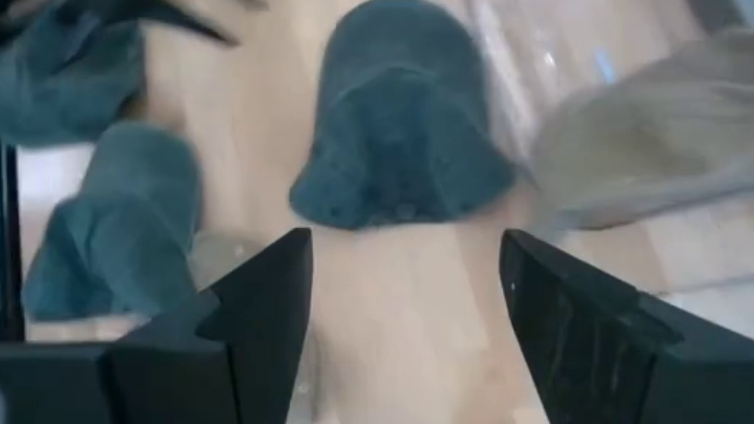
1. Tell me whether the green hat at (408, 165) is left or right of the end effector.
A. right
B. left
A
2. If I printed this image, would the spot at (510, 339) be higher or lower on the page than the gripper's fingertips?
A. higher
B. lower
B
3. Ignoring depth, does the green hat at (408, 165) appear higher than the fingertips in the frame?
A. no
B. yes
B
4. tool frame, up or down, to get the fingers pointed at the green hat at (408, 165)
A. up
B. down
B
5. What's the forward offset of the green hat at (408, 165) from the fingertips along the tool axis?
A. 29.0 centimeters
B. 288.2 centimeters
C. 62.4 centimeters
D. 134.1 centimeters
A
